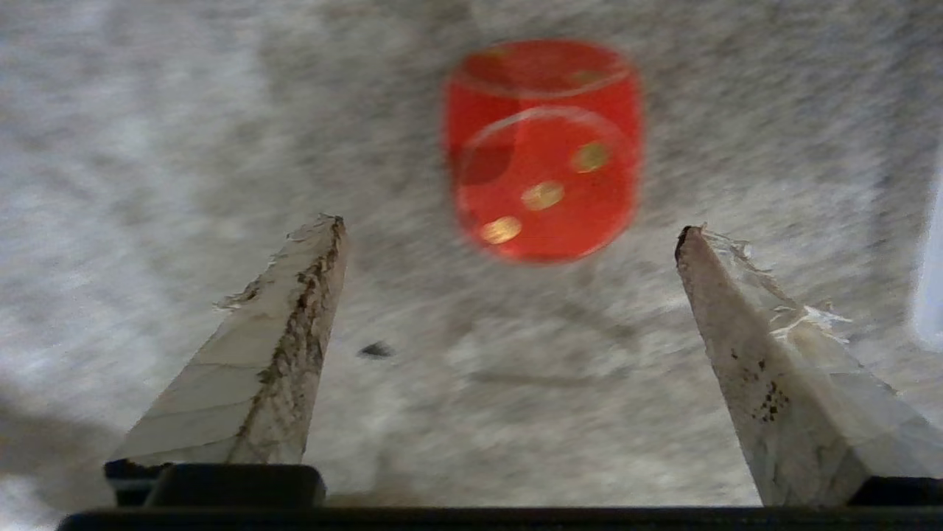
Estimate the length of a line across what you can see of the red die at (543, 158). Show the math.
Actual size ≈ 5.9 cm
Endpoints: (543, 39), (543, 262)
Size in the image = 262 − 39 = 223 px
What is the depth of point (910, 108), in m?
0.14
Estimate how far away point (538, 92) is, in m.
0.10
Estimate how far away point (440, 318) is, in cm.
21.7
